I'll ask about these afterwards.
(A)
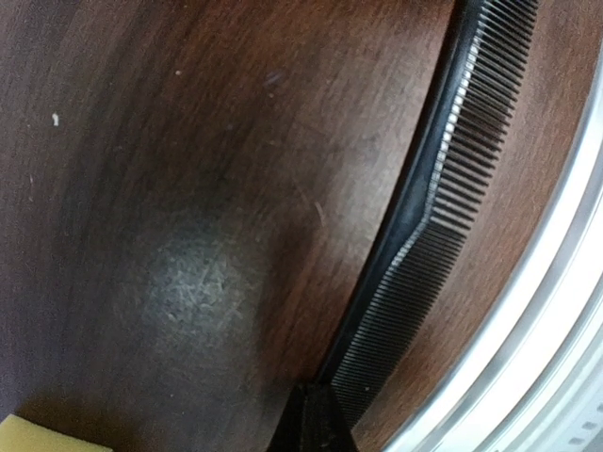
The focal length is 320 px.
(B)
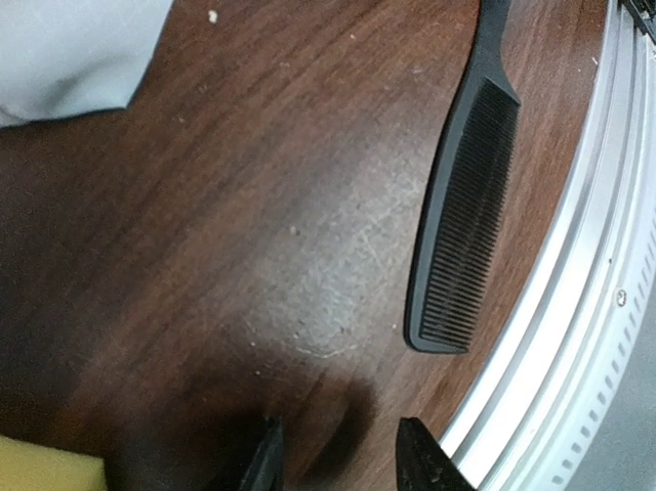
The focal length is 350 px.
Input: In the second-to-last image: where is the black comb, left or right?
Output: Right.
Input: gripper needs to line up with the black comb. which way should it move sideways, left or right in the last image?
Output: Right.
